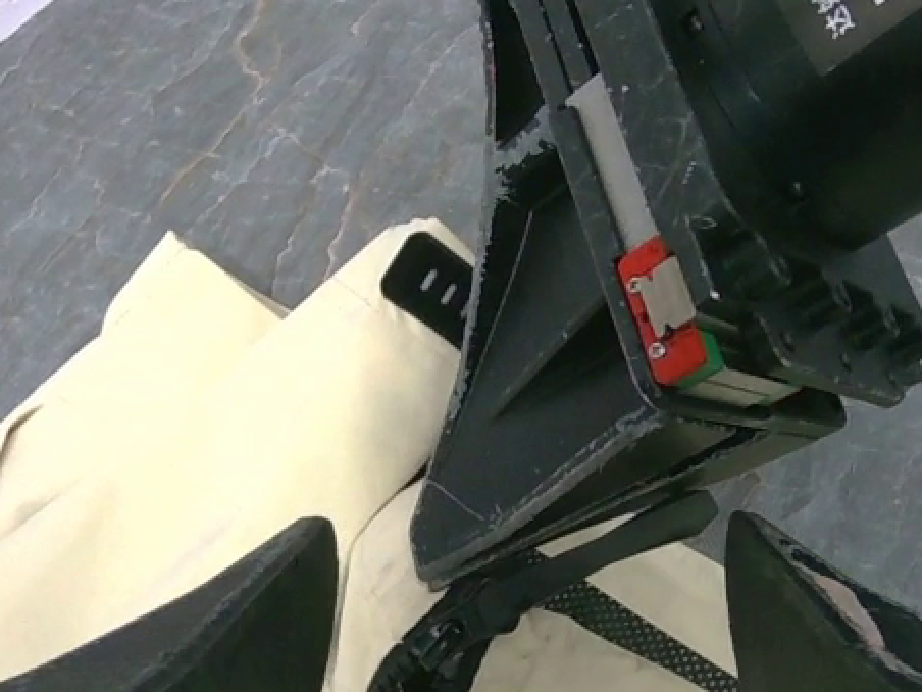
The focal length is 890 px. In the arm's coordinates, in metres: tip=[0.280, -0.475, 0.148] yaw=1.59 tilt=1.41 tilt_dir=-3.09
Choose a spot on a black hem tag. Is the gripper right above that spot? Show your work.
Black hem tag: pixel (427, 278)
Where the gripper would land: (579, 629)
Gap right in the image ≈ -0.034 m
Gap up in the image ≈ 0.088 m
Image right, in the arm's axes = (cos(yaw), sin(yaw)) = (cos(1.59), sin(1.59)) = (-0.019, 1.000)
Image up, in the arm's axes = (-sin(yaw), cos(yaw)) = (-1.000, -0.019)
Move = gap right × image right + gap up × image up = -0.034 × (-0.019, 1.000) + 0.088 × (-1.000, -0.019) = (-0.087, -0.036) m
New position = tip + move = (0.280, -0.475) + (-0.087, -0.036) = (0.193, -0.511) m
Distance to move = √((-0.087)² + (-0.036)²) = 0.094 m
Lined up (within 0.02 m)? 0.094 ≥ 0.02, so no
